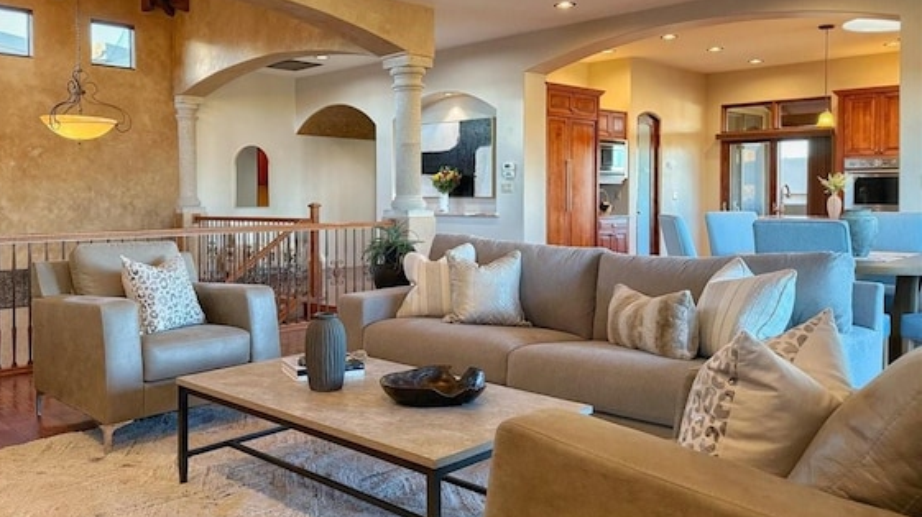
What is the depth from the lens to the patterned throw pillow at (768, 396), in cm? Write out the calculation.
Edge pixels: (697, 371), (806, 449)
True size parallel to the image plane ≈ 26.5 cm
Size in pixels = sqrt((806 - 697)^2 + (449 - 371)^2) = 134 px
Focal length ≈ 720 px
Distance = focal length * true size / size in pixels = 720 * 26.5 / 134 = 142.4 cm
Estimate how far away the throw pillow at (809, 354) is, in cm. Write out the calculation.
Edge pixels: (800, 324), (841, 400)
True size parallel to the image plane ≈ 19.6 cm
Size in pixels = sqrt((841 - 800)^2 + (400 - 324)^2) = 86 px
Distance = focal length * true size / size in pixels = 720 * 19.6 / 86 = 164.1 cm
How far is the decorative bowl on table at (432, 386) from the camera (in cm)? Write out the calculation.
Edge pixels: (381, 387), (486, 383)
True size parallel to the image plane ≈ 36.2 cm
Size in pixels = sqrt((486 - 381)^2 + (387 - 383)^2) = 105 px
Distance = focal length * true size / size in pixels = 720 * 36.2 / 105 = 248.2 cm
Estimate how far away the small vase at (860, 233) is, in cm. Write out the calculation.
Edge pixels: (852, 210), (866, 257)
True size parallel to the image plane ≈ 28.9 cm
Size in pixels = sqrt((866 - 852)^2 + (257 - 210)^2) = 49 px
Distance = focal length * true size / size in pixels = 720 * 28.9 / 49 = 424.7 cm
